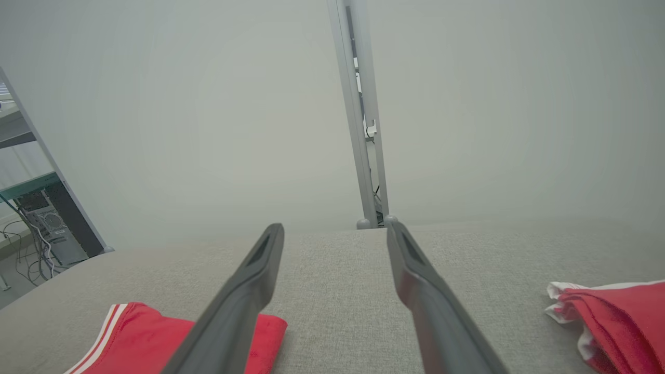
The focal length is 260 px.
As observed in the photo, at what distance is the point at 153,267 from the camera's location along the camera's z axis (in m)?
0.451

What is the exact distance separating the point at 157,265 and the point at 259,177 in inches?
13.93

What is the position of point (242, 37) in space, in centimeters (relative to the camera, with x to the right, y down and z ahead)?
(-21.3, -40.5, 60.3)

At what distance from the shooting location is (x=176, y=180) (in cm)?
78.3

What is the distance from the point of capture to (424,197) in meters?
0.677

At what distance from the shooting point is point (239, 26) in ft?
1.950

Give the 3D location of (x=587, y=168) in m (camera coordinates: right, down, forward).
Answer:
(0.581, -0.089, 0.563)

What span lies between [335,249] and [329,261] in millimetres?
34

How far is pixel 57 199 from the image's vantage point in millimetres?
1220

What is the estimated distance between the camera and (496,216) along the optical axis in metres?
0.651

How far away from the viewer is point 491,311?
234 mm

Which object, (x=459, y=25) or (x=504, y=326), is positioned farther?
(x=459, y=25)

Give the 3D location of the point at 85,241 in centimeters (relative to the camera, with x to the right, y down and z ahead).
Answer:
(-133.8, 18.9, 134.9)

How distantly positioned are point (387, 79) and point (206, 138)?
1.659 ft

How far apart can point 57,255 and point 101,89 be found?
1159mm

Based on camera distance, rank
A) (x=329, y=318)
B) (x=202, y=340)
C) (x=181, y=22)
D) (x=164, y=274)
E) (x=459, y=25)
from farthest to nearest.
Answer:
(x=181, y=22) → (x=459, y=25) → (x=164, y=274) → (x=329, y=318) → (x=202, y=340)

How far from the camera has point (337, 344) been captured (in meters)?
0.235

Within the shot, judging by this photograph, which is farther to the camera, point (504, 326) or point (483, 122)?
point (483, 122)

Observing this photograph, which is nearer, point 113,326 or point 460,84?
point 113,326

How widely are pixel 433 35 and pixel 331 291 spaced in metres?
0.560

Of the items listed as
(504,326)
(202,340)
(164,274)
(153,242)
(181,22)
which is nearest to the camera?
(202,340)

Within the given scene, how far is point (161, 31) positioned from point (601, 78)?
39.36 inches

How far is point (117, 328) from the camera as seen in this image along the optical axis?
275 mm
